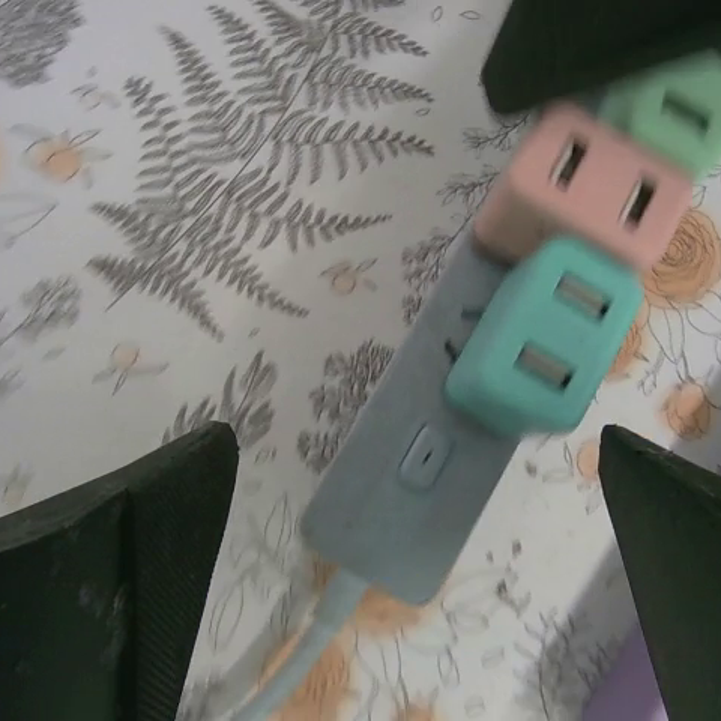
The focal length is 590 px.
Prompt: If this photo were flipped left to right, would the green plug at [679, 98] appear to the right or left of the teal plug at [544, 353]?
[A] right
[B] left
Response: B

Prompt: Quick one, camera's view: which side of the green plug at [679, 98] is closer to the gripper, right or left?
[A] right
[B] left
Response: B

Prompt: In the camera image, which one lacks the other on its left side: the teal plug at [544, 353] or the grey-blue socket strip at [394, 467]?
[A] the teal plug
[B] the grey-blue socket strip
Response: B

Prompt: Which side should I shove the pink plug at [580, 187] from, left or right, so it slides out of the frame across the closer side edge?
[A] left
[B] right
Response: A

